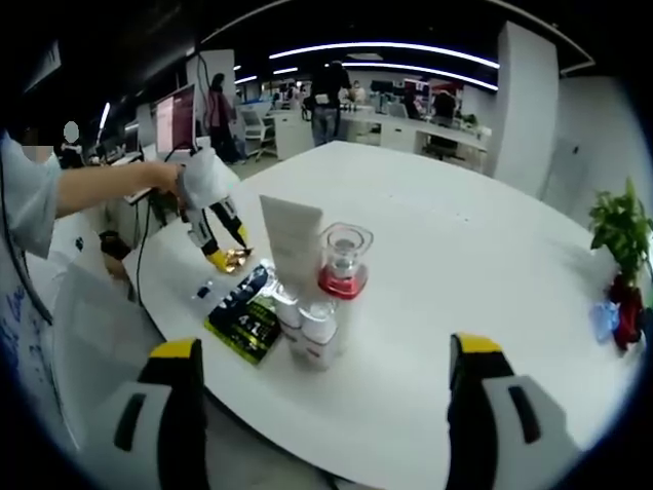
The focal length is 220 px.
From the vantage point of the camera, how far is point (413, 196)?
0.57 m

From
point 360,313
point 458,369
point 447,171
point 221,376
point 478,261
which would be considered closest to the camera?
point 458,369

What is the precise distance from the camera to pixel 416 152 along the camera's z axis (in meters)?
2.14

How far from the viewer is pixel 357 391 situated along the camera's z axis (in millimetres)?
204

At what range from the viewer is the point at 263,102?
2738mm

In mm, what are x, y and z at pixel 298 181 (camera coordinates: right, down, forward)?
(-89, -200, 656)

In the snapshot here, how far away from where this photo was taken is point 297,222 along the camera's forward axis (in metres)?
0.17

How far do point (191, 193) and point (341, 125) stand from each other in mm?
2482

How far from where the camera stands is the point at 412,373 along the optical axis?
21.5cm

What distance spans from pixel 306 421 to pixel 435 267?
0.32m

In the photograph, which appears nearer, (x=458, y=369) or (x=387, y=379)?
(x=458, y=369)

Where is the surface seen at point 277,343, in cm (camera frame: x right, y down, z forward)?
(-6.3, 12.8, 25.5)

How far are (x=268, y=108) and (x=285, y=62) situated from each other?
7.295 ft

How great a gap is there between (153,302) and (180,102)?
0.59 metres

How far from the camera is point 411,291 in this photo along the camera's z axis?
0.32 m

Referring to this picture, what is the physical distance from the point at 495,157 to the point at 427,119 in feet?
5.16

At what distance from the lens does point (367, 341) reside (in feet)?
0.84

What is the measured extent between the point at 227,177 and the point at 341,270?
8.03 inches

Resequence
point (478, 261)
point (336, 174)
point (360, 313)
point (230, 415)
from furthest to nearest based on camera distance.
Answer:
1. point (336, 174)
2. point (478, 261)
3. point (360, 313)
4. point (230, 415)

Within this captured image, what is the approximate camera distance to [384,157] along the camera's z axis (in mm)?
876

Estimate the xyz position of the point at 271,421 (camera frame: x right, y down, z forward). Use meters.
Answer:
(-0.060, 0.194, 0.173)

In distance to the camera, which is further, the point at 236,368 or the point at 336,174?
the point at 336,174

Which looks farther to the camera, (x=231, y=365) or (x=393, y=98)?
(x=393, y=98)
